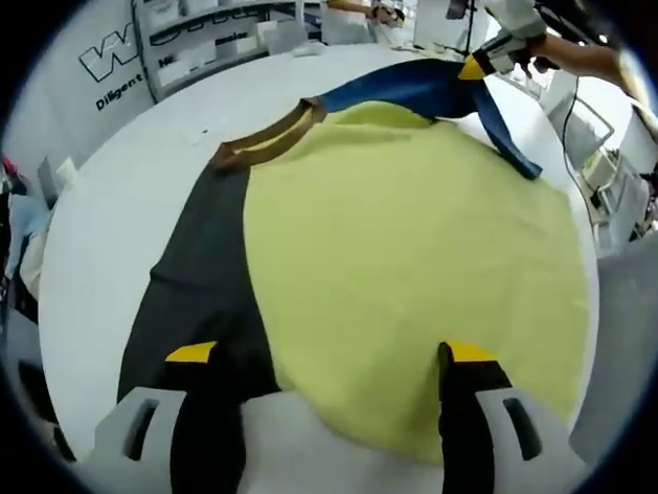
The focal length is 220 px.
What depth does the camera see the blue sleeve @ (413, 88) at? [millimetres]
225mm
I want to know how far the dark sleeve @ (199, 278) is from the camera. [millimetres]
137mm
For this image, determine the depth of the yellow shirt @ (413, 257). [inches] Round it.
6in
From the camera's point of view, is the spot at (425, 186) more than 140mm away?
yes
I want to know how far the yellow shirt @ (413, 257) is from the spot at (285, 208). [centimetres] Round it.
10cm
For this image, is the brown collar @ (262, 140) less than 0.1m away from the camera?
no
